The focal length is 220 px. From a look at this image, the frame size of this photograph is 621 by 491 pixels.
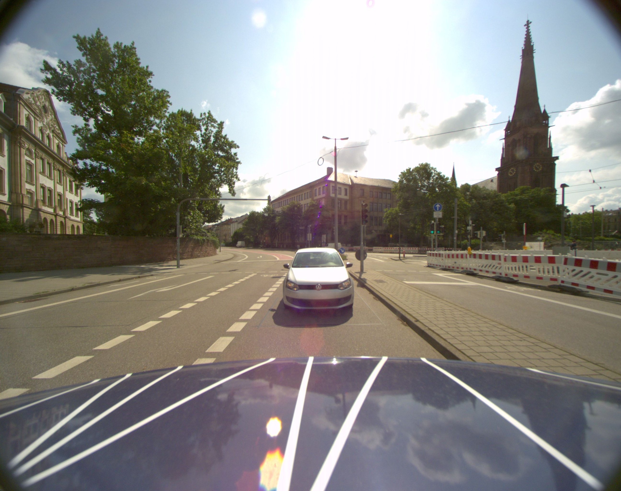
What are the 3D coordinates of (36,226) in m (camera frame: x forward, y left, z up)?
(27.57, 34.82, 2.69)

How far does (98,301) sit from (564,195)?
2145 cm

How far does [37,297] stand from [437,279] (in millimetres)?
15419

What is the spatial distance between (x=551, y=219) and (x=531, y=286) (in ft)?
248

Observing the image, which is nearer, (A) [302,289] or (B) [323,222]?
(A) [302,289]

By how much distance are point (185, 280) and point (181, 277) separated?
47.7 inches

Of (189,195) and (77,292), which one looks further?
(189,195)

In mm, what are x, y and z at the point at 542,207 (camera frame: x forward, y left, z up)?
(59756, -63228, 10956)

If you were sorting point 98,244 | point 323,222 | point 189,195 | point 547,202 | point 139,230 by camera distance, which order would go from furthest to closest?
1. point 547,202
2. point 323,222
3. point 189,195
4. point 139,230
5. point 98,244

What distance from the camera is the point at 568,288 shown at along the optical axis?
6912mm

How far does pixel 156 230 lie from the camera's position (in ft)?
58.8

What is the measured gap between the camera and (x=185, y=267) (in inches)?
679

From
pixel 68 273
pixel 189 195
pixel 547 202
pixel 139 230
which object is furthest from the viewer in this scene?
pixel 547 202

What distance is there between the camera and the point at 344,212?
214 ft

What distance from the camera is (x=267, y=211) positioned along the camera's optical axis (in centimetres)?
7851

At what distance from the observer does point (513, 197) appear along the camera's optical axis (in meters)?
65.9

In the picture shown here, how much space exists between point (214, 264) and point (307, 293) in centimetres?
1809

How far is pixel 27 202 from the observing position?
26671 mm

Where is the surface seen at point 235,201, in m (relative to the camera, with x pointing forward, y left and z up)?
(17.65, 6.20, 3.79)

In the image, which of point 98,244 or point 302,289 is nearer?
point 302,289

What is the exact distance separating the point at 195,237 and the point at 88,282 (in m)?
15.5

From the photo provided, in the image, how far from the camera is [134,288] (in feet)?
30.5

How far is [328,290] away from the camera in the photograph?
15.0 ft
